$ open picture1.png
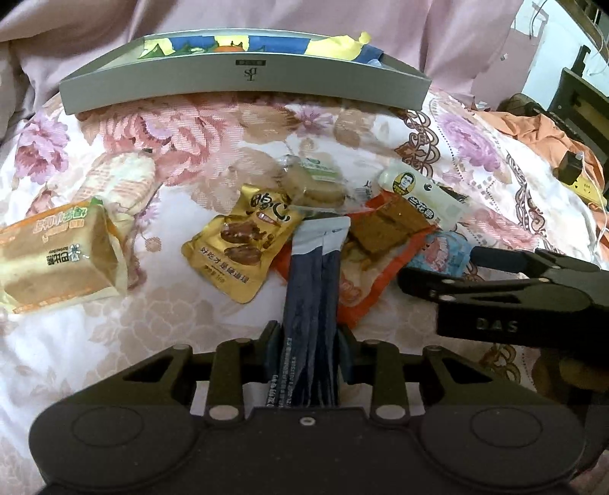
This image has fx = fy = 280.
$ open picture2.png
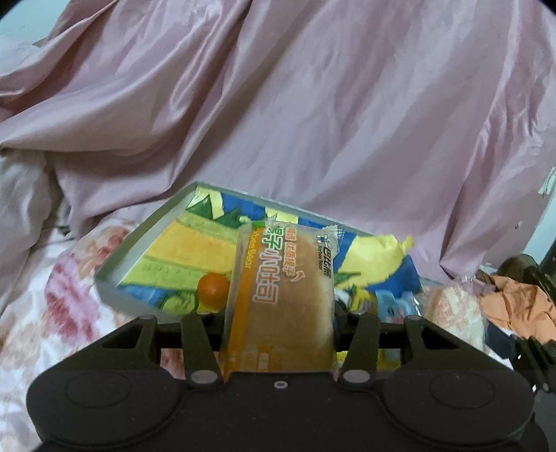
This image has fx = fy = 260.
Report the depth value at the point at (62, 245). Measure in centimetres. about 28.7 centimeters
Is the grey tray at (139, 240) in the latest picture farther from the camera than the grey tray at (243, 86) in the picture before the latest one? yes
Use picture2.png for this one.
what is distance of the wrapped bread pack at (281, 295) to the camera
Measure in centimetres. about 11.0 centimeters
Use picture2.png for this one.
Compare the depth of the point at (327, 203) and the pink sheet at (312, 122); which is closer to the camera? the pink sheet at (312, 122)
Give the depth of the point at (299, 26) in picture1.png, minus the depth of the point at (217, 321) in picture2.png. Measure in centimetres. 29.9 centimeters
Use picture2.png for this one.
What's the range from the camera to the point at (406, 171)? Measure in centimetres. about 44.7 centimeters
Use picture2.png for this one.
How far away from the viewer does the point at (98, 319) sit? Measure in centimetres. about 22.8 centimeters
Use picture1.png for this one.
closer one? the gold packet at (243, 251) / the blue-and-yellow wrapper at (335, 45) the gold packet
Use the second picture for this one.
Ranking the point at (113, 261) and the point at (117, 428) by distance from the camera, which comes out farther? the point at (113, 261)
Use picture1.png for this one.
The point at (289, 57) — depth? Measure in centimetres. about 18.4 centimeters
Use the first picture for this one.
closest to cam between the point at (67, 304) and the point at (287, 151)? the point at (67, 304)
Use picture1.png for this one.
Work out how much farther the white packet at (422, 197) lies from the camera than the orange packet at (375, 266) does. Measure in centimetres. about 3.5 centimeters
